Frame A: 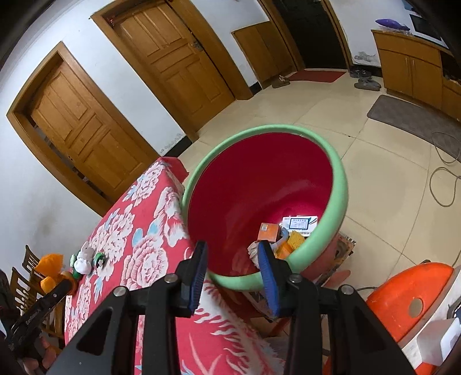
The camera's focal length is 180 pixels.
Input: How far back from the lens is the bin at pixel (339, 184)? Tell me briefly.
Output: Around 0.143 metres.
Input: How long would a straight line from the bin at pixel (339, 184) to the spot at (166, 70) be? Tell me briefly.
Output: About 2.139 metres, straight-line.
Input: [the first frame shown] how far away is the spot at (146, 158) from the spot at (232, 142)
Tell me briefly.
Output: Approximately 1.867 metres.
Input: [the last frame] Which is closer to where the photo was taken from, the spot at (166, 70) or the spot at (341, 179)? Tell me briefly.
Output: The spot at (341, 179) is nearer the lens.
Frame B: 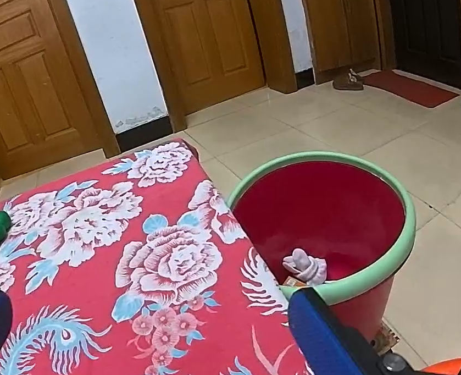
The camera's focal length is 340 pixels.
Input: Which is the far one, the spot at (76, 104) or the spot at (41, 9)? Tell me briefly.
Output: The spot at (76, 104) is the more distant one.
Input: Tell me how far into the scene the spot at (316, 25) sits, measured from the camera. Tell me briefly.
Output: 2.233 metres or so.
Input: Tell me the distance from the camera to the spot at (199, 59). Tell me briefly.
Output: Estimated at 2.227 metres.
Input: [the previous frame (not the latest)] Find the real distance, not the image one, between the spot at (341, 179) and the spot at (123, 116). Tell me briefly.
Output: Just about 1.834 metres.
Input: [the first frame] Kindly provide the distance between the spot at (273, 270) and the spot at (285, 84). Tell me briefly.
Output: approx 2.281 metres
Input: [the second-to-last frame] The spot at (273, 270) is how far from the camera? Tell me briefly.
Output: Close to 0.084 metres.
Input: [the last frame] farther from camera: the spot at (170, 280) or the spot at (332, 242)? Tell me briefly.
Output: It would be the spot at (332, 242).
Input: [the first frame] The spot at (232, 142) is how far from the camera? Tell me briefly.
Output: 0.298 metres.
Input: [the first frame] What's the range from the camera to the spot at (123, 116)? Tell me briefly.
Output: Roughly 1.337 metres.
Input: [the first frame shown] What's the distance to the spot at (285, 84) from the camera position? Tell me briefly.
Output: 1.742 metres or so.
